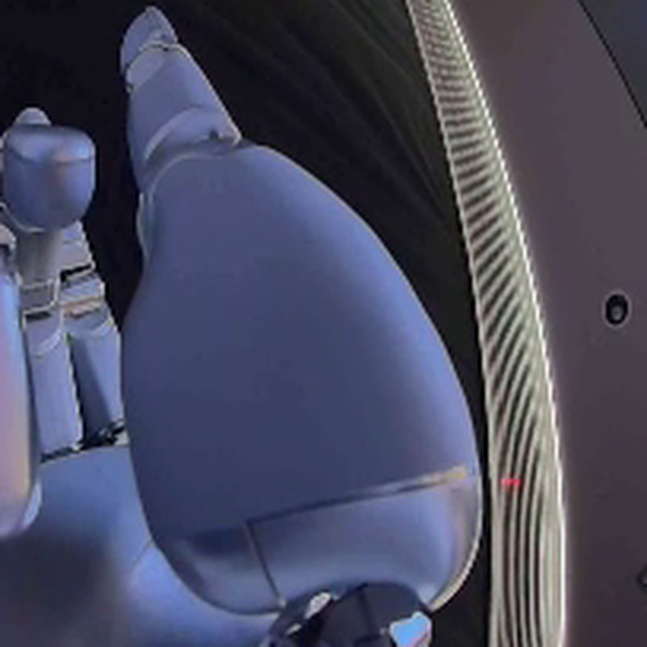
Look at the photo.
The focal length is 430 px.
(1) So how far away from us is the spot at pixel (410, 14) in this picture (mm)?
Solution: 2287 mm.
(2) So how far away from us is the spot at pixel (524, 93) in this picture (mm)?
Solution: 1694 mm.
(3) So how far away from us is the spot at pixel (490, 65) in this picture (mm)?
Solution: 1857 mm.
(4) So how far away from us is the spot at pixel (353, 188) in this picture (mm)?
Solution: 1181 mm.
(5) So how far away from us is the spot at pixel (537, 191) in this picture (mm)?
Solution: 1572 mm.
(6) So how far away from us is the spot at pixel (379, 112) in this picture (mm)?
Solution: 1465 mm.
